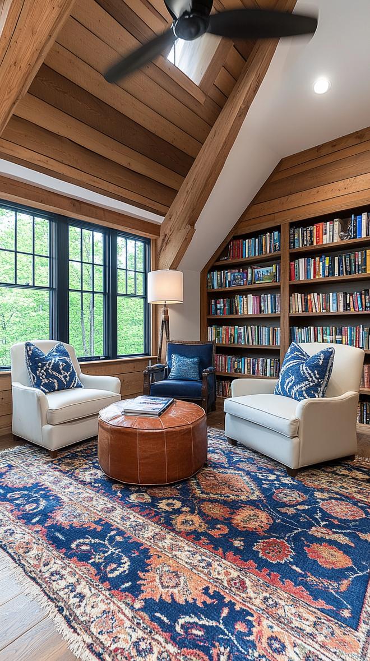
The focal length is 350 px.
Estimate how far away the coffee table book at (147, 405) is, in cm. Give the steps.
Edge pixels: (125, 403), (169, 406)
Real size: about 32.9 cm
Apparent size = sqrt((169 - 125)^2 + (406 - 403)^2) = 44 px
Distance = focal length * real size / apparent size = 350 * 32.9 / 44 = 261.7 cm
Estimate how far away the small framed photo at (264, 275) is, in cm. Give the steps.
Edge pixels: (253, 274), (279, 274)
Real size: about 34.1 cm
Apparent size = 279 - 253 = 26 px
Distance = focal length * real size / apparent size = 350 * 34.1 / 26 = 459.0 cm
